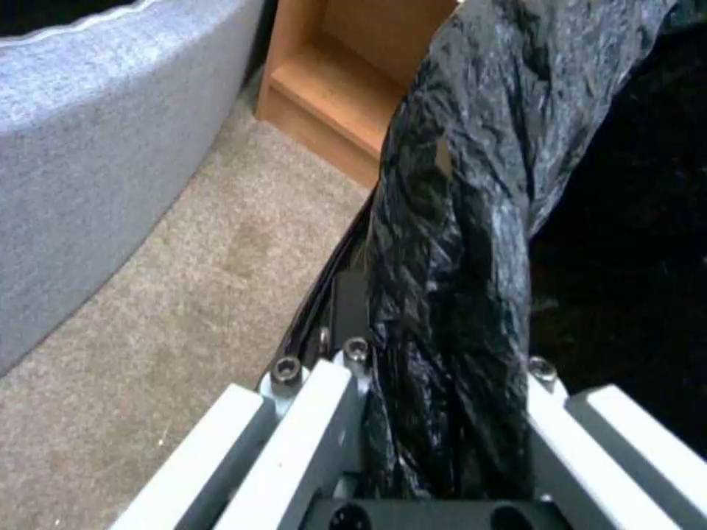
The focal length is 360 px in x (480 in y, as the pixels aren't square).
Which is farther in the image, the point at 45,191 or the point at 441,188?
the point at 45,191

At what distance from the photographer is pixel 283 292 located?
46.1cm

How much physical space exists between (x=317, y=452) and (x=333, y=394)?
0.50 inches

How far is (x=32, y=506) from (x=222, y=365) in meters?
0.159

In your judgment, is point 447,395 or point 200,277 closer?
point 447,395

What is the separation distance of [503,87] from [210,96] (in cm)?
44.7

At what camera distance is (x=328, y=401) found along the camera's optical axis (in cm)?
7.9

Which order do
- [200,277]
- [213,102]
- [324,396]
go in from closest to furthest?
[324,396] < [200,277] < [213,102]

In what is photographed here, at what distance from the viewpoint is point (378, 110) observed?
0.719 m

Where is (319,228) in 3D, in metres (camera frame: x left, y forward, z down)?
(0.051, 0.560, -0.040)

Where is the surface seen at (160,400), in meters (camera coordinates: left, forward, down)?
(0.178, 0.331, 0.096)

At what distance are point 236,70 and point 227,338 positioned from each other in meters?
0.325

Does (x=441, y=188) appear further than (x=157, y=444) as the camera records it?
No

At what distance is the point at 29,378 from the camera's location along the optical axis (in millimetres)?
297

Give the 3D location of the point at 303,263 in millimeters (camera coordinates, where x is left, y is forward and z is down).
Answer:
(69, 503, 0)

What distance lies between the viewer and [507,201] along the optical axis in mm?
83

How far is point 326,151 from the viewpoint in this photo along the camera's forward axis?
658 millimetres

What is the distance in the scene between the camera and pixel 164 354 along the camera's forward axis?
0.355 meters

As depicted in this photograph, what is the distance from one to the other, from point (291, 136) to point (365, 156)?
0.139 m

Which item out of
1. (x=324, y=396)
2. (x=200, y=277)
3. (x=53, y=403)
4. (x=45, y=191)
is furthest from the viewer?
(x=200, y=277)

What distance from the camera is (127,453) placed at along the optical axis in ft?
0.981

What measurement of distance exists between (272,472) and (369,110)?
689 mm

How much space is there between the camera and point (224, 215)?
487mm
